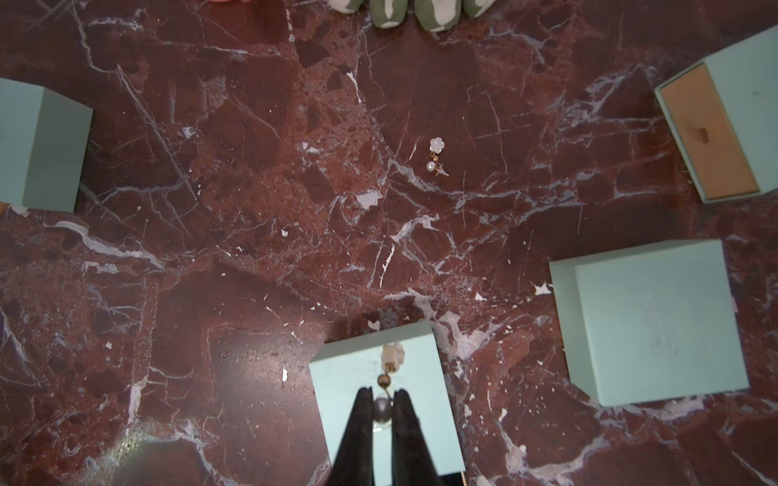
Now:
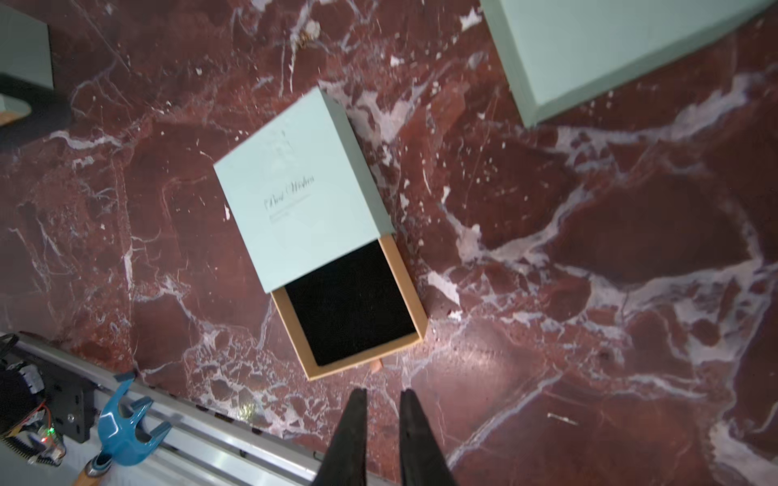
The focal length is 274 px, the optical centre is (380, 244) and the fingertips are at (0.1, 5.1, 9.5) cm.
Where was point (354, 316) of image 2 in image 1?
out of view
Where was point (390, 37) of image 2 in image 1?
[478, 278]
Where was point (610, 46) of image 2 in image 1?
[650, 383]
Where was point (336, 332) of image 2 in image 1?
out of view
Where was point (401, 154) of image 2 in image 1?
[472, 372]
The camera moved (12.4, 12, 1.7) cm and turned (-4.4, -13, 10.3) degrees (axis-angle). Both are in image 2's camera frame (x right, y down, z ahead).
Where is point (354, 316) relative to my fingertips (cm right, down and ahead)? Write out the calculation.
In image 1: out of view, so can't triangulate
Depth ~ 18.8 cm
Right of the camera ~ -1.8 cm
Down from the camera ~ 4.6 cm
From the fingertips = (right, down, depth) - fingertips = (-1.8, 4.6, 18.8) - (0.1, 5.1, 9.5) = (-1.9, -0.5, 9.3) cm
If I closed now, would that point be between the fingertips? no
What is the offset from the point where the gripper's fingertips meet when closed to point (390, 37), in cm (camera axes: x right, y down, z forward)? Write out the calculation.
In image 1: (478, 278)
Lens distortion: small, but non-square pixels can throw off triangulation
Depth ~ 18.4 cm
Right of the camera ~ 0.7 cm
Down from the camera ~ -12.9 cm
From the fingertips = (right, down, depth) - fingertips = (0.7, -12.9, 18.4) - (0.1, 5.1, 9.5) = (0.6, -18.0, 8.9) cm
If I closed now, would that point be between the fingertips? no
